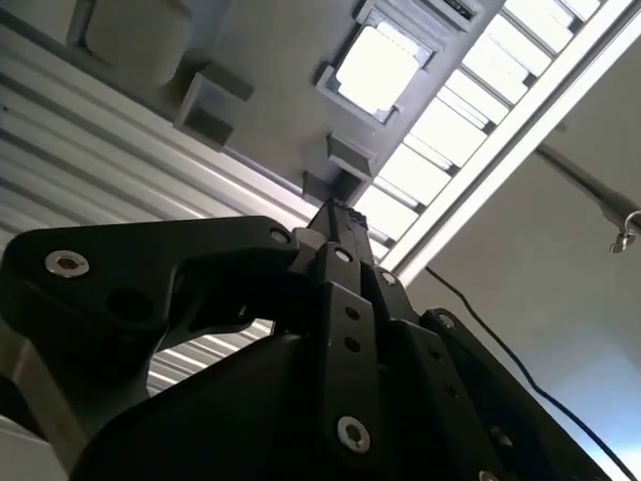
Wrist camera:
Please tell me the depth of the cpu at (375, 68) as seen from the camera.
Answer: ~26.9 centimeters
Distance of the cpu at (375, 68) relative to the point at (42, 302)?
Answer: ~24.8 centimeters
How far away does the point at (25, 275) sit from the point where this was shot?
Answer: ~6.5 centimeters
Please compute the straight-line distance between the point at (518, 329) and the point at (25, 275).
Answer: ~171.9 centimeters
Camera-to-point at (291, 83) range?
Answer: ~28.8 centimeters
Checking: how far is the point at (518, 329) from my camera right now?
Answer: ~156.4 centimeters
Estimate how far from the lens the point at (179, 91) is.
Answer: ~29.3 centimeters
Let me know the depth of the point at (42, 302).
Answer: ~6.4 centimeters
